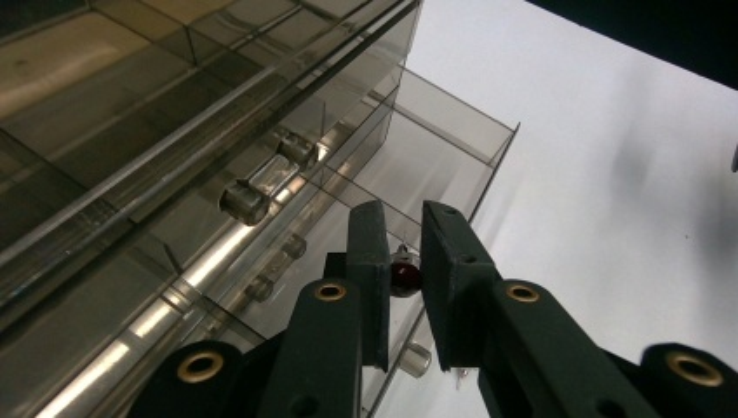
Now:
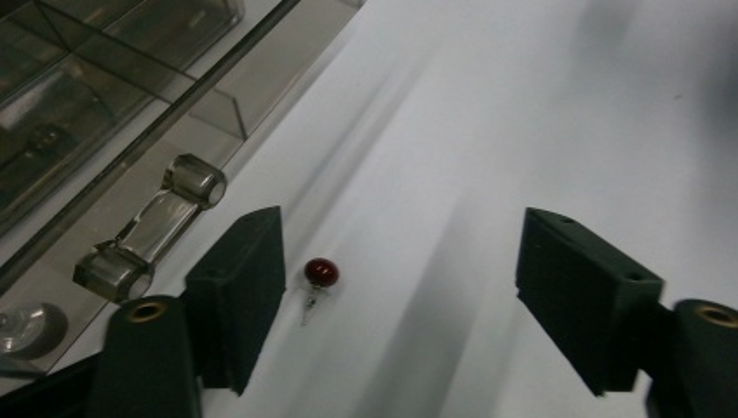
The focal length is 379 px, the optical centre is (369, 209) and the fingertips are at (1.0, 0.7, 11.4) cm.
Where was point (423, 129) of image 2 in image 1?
[517, 247]
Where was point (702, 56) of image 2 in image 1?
[699, 204]
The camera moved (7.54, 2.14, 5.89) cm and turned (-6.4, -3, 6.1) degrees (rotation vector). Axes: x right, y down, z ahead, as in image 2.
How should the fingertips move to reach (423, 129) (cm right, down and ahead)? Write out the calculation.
Match in image 1: (517, 247)
Lens distortion: small
Without the rotation = (517, 247) rotated by (6.4, 3, -6.1) degrees = (541, 188)
Parallax in x = 541 - 423 = 118 px
Pixels from centre = 541 - 369 = 172 px
Depth = (focal length * move right - pixels from centre * move ahead) / parallax = (379 * 7.54 - 172 * 5.89) / 118 = (2857.66 - 1013.08) / 118 = 1844.58 / 118 = 15.6 cm
Right of the camera = (x - centre x) * depth / focal length = (423 - 369) * 15.6 / 379 = 2.2 cm
Down from the camera = (y - centre y) * depth / focal length = (129 - 209) * 15.6 / 379 = -3.3 cm
Offset = (right, down, depth) - fingertips = (2.2, -3.3, 15.6) - (1.0, 0.7, 11.4) = (1.2, -4.0, 4.2) cm
Between the fingers? no
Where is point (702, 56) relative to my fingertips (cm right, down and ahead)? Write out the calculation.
Match in image 1: (699, 204)
Lens distortion: small
Without the rotation = (699, 204) rotated by (6.4, 3, -6.1) degrees = (735, 122)
Parallax in y = 122 - 56 = 66 px
Pixels from centre = 122 - 209 = -87 px
Depth = (focal length * move down - pixels from centre * move ahead) / parallax = (379 * 2.14 - (-87) * 5.89) / 66 = (811.06 - (-512.43)) / 66 = 1323.49 / 66 = 20.1 cm
Right of the camera = (x - centre x) * depth / focal length = (702 - 369) * 20.1 / 379 = 17.7 cm
Down from the camera = (y - centre y) * depth / focal length = (56 - 209) * 20.1 / 379 = -8.1 cm
Offset = (right, down, depth) - fingertips = (17.7, -8.1, 20.1) - (1.0, 0.7, 11.4) = (16.7, -8.8, 8.7) cm
Between the fingers? no
